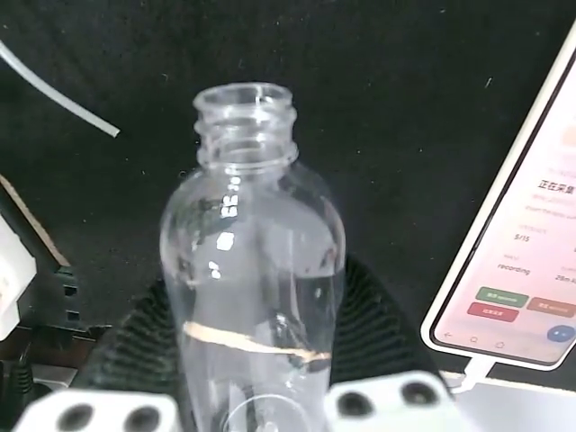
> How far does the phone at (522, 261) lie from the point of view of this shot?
Depth: 7.3 in.
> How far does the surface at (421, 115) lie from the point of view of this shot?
Depth: 6.5 in.
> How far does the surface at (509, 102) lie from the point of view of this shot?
Depth: 6.3 in.
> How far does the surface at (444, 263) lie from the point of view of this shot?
Depth: 7.8 in.
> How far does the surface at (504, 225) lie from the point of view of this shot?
Depth: 7.0 in.
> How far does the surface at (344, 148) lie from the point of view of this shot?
Depth: 6.8 in.
